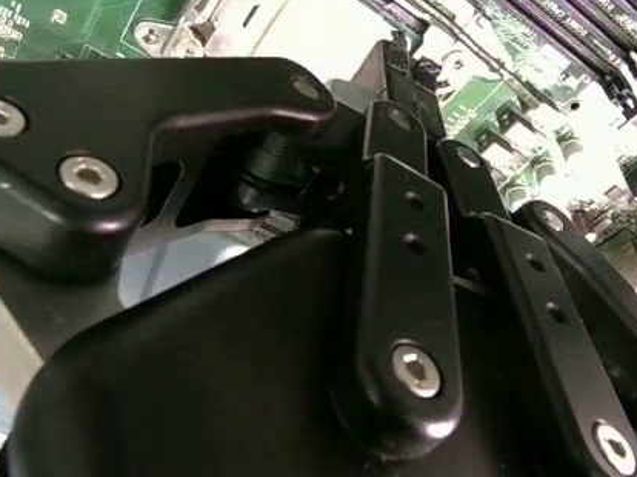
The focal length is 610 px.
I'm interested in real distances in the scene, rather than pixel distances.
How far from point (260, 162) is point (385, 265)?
4.2 cm

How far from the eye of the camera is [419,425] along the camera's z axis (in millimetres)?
65

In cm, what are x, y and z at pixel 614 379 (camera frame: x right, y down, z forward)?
(5.3, 2.5, 10.7)

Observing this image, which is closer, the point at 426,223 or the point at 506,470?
the point at 506,470

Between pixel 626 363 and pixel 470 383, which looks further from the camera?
pixel 626 363

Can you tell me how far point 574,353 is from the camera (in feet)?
0.281

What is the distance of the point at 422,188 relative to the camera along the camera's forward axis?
4.00 inches

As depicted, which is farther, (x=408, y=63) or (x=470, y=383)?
(x=408, y=63)

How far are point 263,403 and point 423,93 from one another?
10.3 centimetres

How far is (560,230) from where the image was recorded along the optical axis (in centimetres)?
12.4

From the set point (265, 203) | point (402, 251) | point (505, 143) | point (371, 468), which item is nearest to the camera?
point (371, 468)

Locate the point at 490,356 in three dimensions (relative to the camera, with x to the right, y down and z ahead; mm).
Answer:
(25, 17, 89)

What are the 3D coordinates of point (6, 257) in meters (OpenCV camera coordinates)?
(-0.038, 0.002, 0.076)

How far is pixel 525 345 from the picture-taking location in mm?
86

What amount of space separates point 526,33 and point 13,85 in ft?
0.493

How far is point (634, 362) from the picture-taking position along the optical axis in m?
0.104

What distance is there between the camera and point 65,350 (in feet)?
0.207

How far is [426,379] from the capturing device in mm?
69

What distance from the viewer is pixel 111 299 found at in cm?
7.8

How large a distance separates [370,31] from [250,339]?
5.10 inches

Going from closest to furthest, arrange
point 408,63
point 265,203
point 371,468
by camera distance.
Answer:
point 371,468
point 265,203
point 408,63

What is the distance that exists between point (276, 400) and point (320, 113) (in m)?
0.063

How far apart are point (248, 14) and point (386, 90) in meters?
0.059
